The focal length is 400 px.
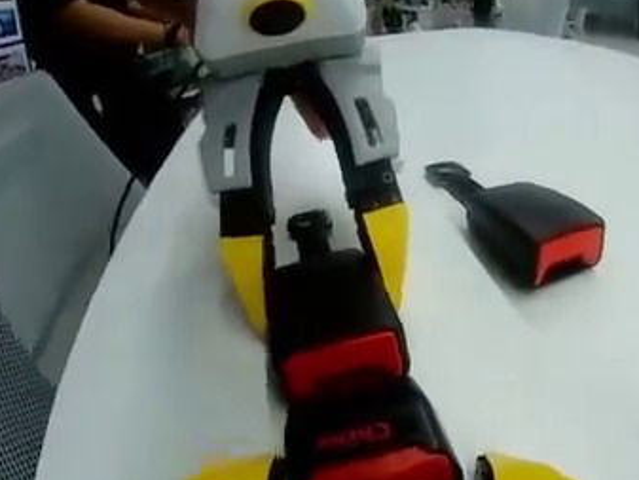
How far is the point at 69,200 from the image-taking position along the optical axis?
37.6cm

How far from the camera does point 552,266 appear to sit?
17.2cm

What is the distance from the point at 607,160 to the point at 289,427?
35.1 cm

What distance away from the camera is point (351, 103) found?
18.5 cm

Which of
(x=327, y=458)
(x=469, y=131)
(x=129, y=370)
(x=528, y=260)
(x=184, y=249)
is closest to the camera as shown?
(x=327, y=458)

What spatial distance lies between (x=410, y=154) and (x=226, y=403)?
0.279 metres

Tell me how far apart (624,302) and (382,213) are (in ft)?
0.440

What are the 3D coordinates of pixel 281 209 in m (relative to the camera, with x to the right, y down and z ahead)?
(-0.030, -0.024, 0.319)

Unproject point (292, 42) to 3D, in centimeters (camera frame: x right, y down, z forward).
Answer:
(-1.3, -8.2, 15.2)

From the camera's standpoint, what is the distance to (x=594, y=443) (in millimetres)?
108

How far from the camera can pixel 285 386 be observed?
5.64 inches

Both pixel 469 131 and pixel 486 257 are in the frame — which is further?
pixel 469 131

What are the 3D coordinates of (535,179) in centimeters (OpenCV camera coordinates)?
(16.8, -5.2, 28.2)

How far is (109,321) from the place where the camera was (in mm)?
243

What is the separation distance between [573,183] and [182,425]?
31.1cm

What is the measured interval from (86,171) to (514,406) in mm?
458

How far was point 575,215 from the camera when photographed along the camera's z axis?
0.177m

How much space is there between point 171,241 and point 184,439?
194 millimetres

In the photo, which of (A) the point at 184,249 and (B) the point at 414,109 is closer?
(A) the point at 184,249

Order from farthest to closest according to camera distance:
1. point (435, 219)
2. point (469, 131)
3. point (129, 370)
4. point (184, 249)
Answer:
point (469, 131) > point (184, 249) > point (435, 219) > point (129, 370)

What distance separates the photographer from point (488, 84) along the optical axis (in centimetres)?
57.4

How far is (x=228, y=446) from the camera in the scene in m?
0.147

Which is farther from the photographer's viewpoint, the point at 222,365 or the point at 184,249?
the point at 184,249
